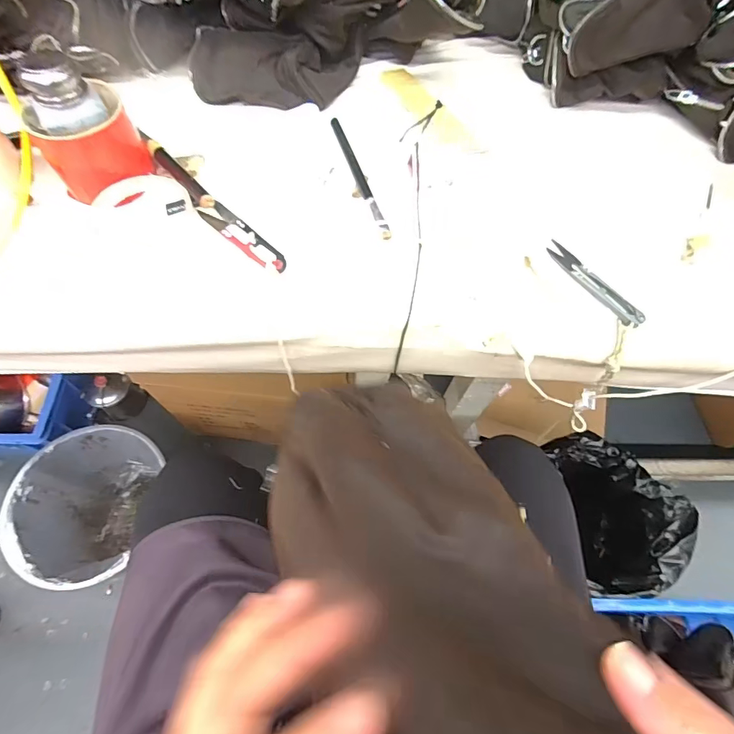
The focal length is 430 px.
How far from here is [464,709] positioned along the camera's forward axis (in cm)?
14.3

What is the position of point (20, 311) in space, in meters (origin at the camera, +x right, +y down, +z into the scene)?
(-0.292, -0.046, 0.359)

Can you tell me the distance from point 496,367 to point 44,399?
1007 millimetres

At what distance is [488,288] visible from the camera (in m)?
0.340

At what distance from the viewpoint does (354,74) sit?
0.489 m

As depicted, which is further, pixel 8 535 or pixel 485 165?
pixel 8 535

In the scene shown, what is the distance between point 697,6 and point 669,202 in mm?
187

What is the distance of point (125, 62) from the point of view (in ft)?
1.605

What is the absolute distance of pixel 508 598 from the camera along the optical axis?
0.190 meters

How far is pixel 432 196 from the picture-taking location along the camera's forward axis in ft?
1.291

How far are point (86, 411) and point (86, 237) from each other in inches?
31.42

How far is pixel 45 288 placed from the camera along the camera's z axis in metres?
0.362

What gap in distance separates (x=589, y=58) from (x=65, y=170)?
526mm

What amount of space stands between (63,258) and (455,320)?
335 mm

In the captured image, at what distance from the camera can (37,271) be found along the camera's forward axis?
362 millimetres

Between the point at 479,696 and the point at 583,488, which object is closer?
the point at 479,696

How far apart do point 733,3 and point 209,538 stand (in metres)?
0.730

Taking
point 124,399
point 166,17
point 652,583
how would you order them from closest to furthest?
point 166,17 < point 652,583 < point 124,399

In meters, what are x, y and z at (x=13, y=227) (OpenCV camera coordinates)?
(-0.307, -0.121, 0.369)

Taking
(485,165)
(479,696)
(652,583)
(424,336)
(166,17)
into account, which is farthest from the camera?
(652,583)

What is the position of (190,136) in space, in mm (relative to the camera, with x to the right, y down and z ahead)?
(-178, -232, 428)

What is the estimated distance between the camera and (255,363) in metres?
0.388
